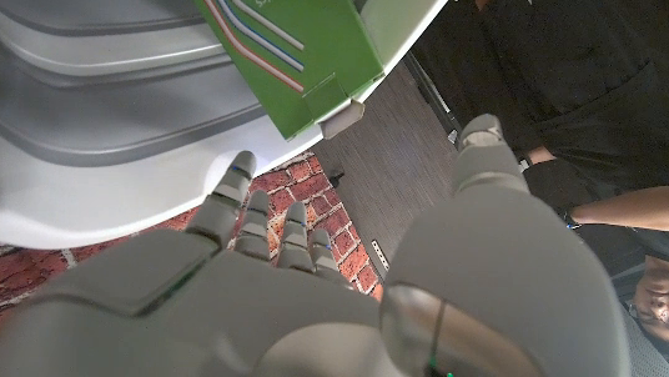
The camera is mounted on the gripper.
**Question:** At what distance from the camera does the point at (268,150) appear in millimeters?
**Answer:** 235

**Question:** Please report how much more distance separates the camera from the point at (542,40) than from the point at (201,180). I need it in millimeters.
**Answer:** 506

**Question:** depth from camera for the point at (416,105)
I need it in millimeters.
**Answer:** 1605

